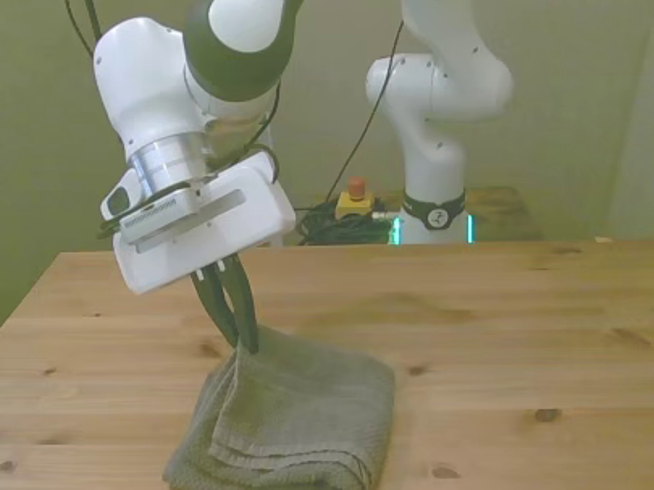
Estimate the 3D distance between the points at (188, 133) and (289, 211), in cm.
12.9
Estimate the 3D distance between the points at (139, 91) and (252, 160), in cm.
12.6
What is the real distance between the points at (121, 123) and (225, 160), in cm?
10.7
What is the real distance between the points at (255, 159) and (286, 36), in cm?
11.7
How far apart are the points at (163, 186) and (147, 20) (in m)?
0.174
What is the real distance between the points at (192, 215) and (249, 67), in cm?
16.1
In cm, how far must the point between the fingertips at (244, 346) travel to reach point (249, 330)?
1.9
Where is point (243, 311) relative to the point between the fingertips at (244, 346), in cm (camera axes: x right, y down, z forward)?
0.0, -3.8, -1.1
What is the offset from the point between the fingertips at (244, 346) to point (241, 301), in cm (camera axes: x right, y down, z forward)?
-0.2, -4.8, -1.1
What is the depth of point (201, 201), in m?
0.634
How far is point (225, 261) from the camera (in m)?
0.643
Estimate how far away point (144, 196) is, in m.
0.630
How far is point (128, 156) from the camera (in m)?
0.632
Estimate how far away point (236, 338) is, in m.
0.659
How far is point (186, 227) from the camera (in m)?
0.644
